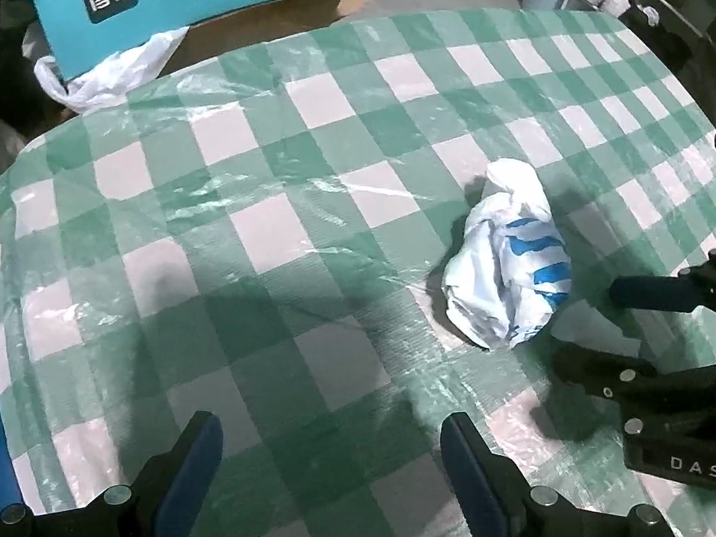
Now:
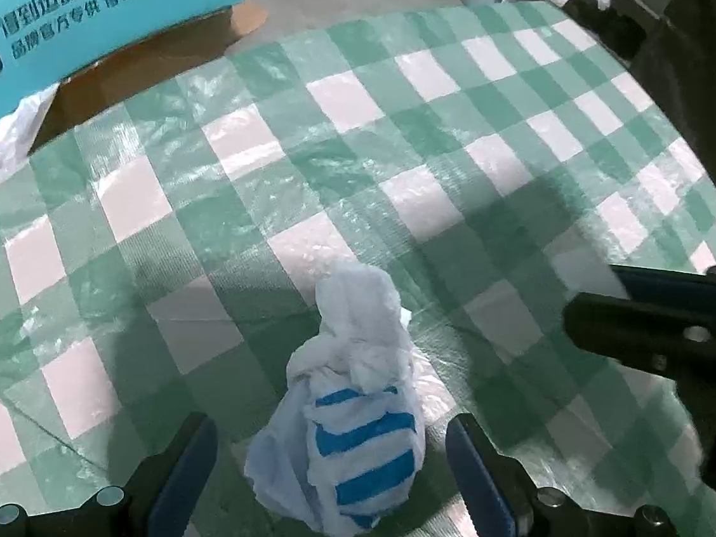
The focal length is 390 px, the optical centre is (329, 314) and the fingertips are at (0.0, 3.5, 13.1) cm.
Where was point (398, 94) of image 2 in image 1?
[511, 67]
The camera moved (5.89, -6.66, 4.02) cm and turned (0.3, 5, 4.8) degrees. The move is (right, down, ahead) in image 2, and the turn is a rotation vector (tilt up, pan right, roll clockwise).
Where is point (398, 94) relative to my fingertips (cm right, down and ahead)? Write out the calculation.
Match in image 1: (511, 67)
Lens distortion: too large to triangulate
Estimated depth: about 19.1 cm
Right of the camera: about 3.9 cm
Down from the camera: about -12.3 cm
From the fingertips = (right, down, depth) - fingertips = (3.9, -12.3, 19.1) - (0.0, 3.5, 13.1) = (3.9, -15.8, 6.0) cm
Between the fingers? no
